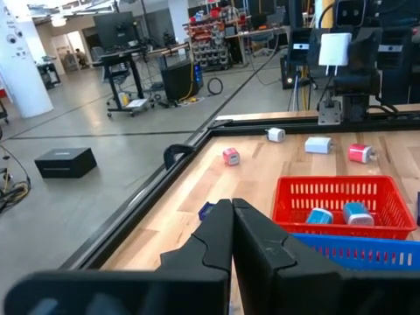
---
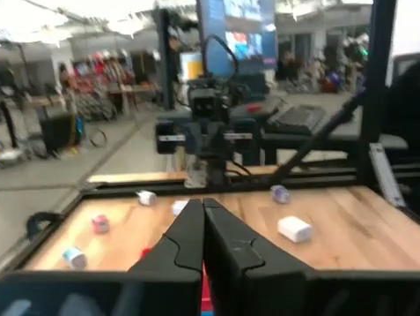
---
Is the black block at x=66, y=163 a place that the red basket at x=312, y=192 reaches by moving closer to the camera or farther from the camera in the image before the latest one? Farther.
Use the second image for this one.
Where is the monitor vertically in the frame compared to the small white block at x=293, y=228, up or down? Up.
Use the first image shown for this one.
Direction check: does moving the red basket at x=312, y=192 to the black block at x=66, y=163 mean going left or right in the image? Left.
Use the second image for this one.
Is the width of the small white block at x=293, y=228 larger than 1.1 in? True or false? True.
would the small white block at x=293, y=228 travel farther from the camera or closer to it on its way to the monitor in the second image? Farther.
